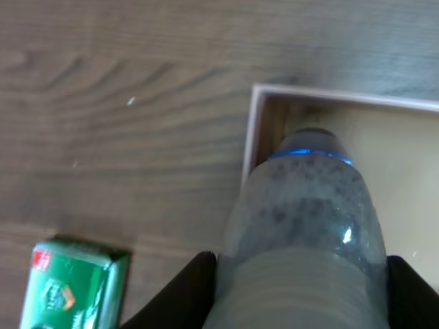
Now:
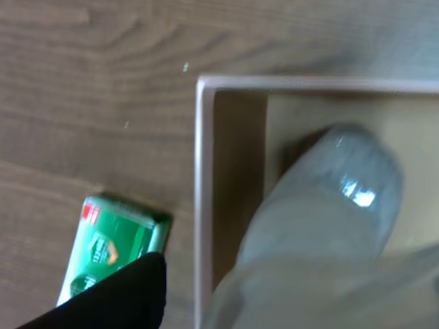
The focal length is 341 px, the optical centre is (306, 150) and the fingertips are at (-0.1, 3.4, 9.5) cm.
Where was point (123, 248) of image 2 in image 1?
[80, 291]
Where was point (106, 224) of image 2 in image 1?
[59, 268]
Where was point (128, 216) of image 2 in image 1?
[82, 258]
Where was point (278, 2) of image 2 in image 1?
[218, 30]
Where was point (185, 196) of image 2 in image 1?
[144, 231]
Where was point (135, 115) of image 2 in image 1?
[83, 153]
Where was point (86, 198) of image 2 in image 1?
[37, 244]
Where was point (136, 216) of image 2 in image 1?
[91, 257]
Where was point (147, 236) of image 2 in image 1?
[105, 276]
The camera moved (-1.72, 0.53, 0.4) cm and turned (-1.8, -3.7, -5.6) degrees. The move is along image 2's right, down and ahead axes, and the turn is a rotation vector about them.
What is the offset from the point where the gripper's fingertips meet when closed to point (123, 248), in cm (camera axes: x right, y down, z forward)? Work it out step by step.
Same point in image 1: (80, 291)
Lens distortion: small
Corrected for the turn = (80, 291) rotated by (1.8, 3.7, 5.6) degrees = (101, 253)
Parallax in x = 101 - 123 = -22 px
Pixels from centre = 101 - 306 = -205 px
Depth = (focal length * move right - pixels from centre * move ahead) / parallax = (341 * (-1.72) - (-205) * 0.4) / (-22) = (-586.52 - (-82)) / (-22) = -504.52 / (-22) = 22.9 cm
Right of the camera ~ -12.4 cm
Down from the camera ~ 6.7 cm
From the fingertips = (right, down, depth) - fingertips = (-12.4, 6.7, 22.9) - (-0.1, 3.4, 9.5) = (-12.3, 3.3, 13.4) cm
Between the fingers? no
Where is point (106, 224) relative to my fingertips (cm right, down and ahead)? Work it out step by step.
Same point in image 1: (59, 268)
Lens distortion: small
Corrected for the turn = (59, 268) rotated by (1.8, 3.7, 5.6) degrees = (84, 229)
Parallax in x = 84 - 106 = -22 px
Pixels from centre = 84 - 306 = -222 px
Depth = (focal length * move right - pixels from centre * move ahead) / parallax = (341 * (-1.72) - (-222) * 0.4) / (-22) = (-586.52 - (-88.8)) / (-22) = -497.72 / (-22) = 22.6 cm
Right of the camera ~ -13.5 cm
Down from the camera ~ 4.9 cm
From the fingertips = (right, down, depth) - fingertips = (-13.5, 4.9, 22.6) - (-0.1, 3.4, 9.5) = (-13.4, 1.5, 13.1) cm
Between the fingers? no
